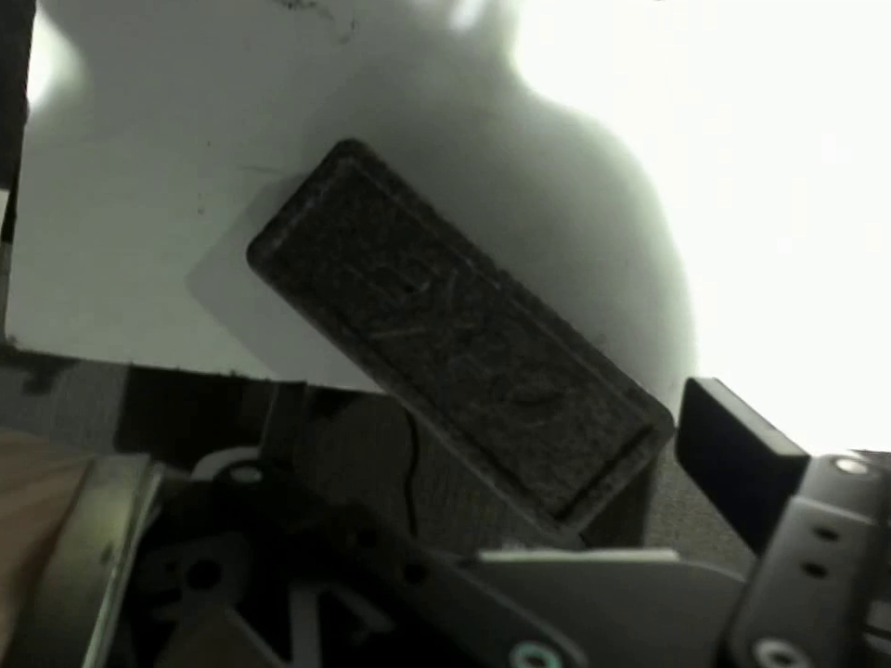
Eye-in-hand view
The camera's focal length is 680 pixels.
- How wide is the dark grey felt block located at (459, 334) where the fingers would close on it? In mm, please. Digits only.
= 46
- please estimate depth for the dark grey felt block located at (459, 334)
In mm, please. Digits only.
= 187
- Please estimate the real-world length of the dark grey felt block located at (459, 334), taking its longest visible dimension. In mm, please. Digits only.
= 120
